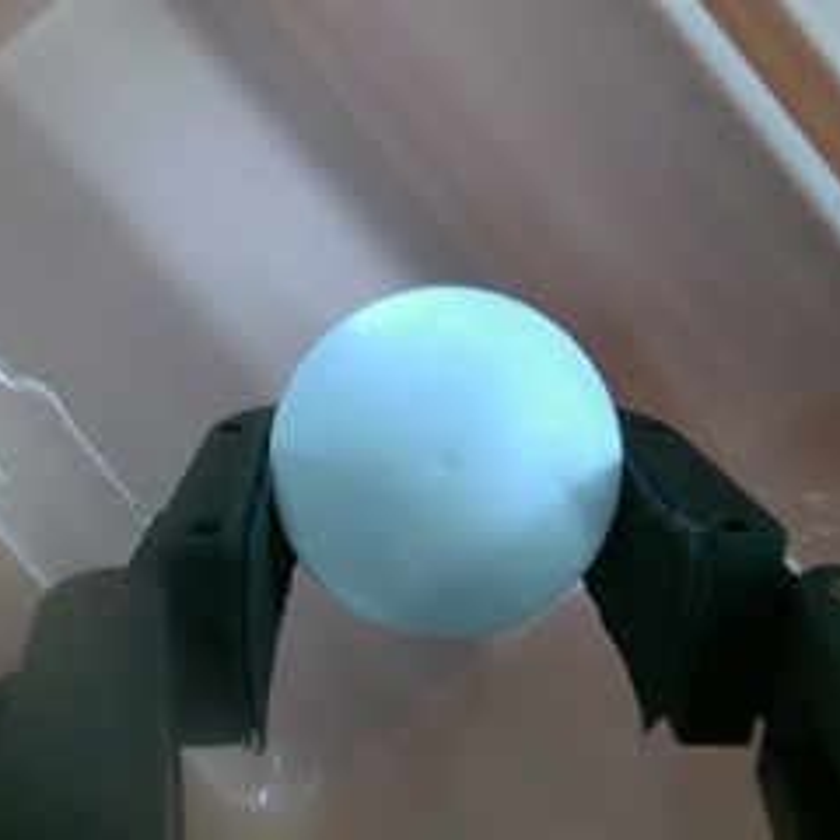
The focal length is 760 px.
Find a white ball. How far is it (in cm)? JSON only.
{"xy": [446, 449], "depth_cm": 8.2}
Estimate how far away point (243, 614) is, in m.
0.074
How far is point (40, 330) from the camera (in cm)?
20.0
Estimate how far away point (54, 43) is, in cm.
19.4
